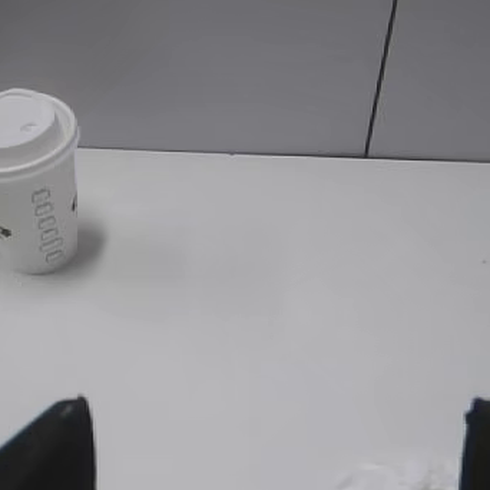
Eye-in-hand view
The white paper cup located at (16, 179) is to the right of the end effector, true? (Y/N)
N
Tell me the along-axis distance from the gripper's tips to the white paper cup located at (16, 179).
0.332 meters ahead.
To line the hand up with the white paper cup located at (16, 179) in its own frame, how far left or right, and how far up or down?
Move the gripper 0.160 meters to the left and 0.031 meters down.
